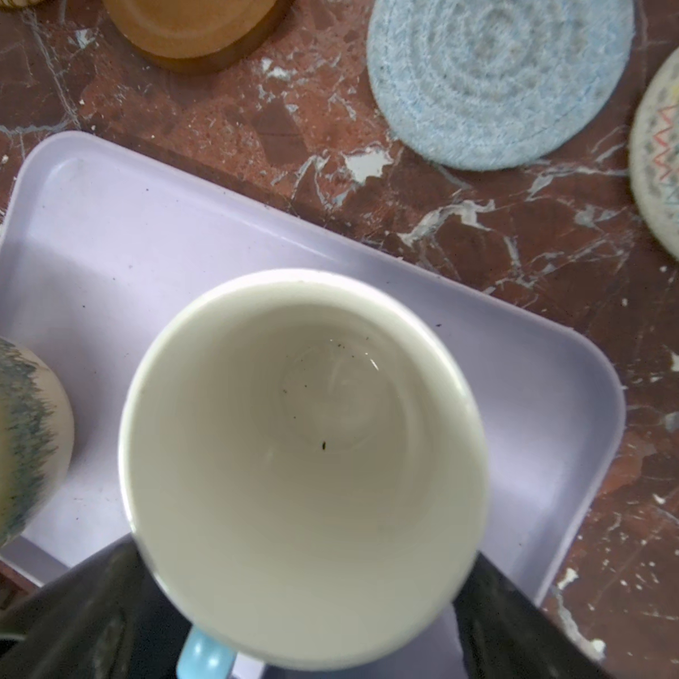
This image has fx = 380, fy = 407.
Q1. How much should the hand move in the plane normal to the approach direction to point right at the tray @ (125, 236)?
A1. The alignment correction needed for the tray @ (125, 236) in the tool frame is 3.4 in left and 1.6 in up.

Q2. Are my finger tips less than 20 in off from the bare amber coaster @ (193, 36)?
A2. yes

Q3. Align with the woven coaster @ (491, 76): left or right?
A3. In the photo, the woven coaster @ (491, 76) is found to the right of the gripper.

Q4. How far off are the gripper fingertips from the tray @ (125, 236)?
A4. Distance from the claw tips to the tray @ (125, 236) is estimated at 7.0 in.

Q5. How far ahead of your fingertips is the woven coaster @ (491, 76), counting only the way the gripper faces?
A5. Only counting the approach direction, the woven coaster @ (491, 76) is forward of the fingertip plane by 5.3 in.

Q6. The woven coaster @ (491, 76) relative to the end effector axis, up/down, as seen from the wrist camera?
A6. To line the gripper up with the woven coaster @ (491, 76) in its own frame, it must move 4.3 in up.

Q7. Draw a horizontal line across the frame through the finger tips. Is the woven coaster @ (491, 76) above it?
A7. Yes.

